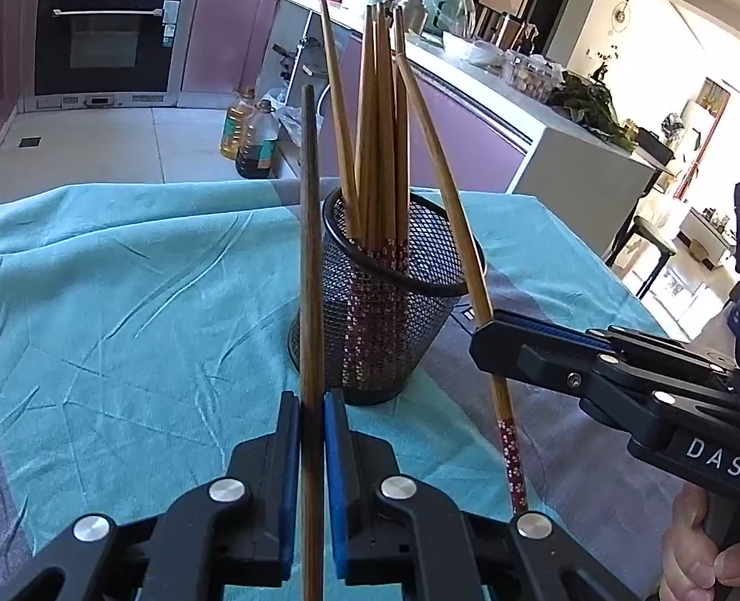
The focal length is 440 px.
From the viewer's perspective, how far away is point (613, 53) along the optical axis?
3825mm

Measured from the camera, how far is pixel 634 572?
22.2 cm

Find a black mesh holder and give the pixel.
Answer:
(379,301)

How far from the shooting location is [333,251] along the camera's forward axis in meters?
0.210

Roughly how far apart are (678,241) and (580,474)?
5.005m

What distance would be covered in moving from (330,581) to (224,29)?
2.469 metres

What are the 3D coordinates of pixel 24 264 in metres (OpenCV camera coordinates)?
(-0.218, -0.023, 0.217)

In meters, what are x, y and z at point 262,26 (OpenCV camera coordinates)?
(-0.518, -1.444, 1.947)

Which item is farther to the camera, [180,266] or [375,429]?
[180,266]

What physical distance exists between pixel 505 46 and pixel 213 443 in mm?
1486

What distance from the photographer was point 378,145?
0.238 m

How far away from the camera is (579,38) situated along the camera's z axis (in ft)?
12.232

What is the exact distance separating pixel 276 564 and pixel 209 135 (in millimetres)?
2265

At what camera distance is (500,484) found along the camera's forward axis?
0.245 metres

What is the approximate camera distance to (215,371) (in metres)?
0.234

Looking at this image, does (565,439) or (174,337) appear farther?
(565,439)

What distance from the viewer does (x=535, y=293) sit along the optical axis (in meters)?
0.419

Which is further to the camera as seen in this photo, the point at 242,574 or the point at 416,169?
the point at 416,169

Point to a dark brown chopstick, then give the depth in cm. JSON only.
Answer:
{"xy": [311, 295], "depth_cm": 12.7}

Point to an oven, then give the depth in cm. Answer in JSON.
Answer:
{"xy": [108, 38], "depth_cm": 164.6}
